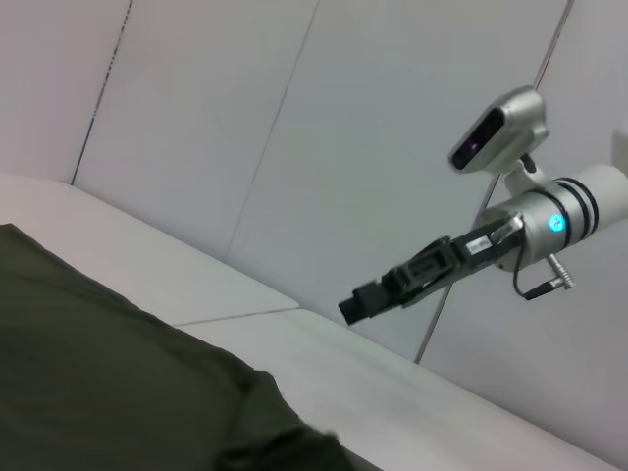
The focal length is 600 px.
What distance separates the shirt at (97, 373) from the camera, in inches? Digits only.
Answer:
18.5
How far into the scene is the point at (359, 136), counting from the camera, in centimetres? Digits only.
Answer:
89.2
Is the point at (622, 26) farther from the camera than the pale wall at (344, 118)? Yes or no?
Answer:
no
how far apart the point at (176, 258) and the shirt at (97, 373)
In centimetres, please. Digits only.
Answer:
44.2
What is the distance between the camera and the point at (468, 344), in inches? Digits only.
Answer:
32.8
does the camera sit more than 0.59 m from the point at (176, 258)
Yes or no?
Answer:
yes
